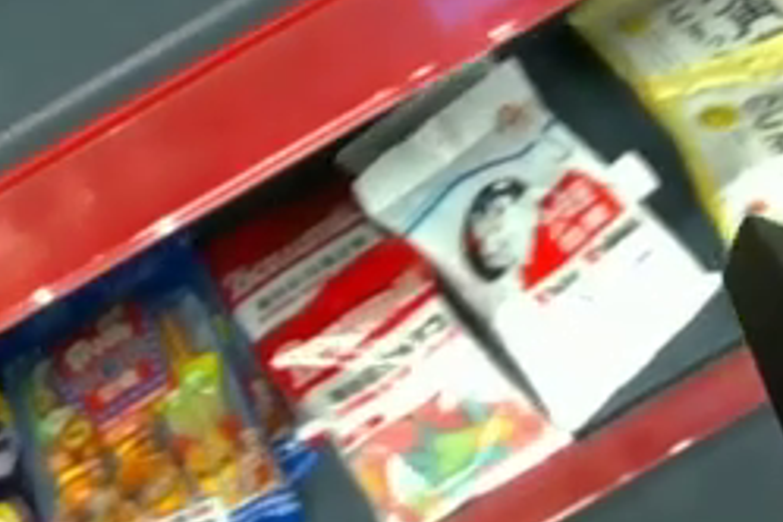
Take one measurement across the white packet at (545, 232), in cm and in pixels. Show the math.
Physical size ≈ 20.8 cm
Endpoints: (440, 114), (653, 354)
Size in pixels = √((653 − 440)² + (354 − 114)²) = 321 px
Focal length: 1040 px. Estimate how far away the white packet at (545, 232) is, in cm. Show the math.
Distance = focal length × physical size ÷ size in pixels = 1040 × 20.8 ÷ 321 = 67.4 cm
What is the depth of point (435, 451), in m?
0.636
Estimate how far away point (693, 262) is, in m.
0.647
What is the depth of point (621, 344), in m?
0.635
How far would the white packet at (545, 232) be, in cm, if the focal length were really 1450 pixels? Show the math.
Distance = focal length × physical size ÷ size in pixels = 1450 × 20.8 ÷ 321 = 94.0 cm
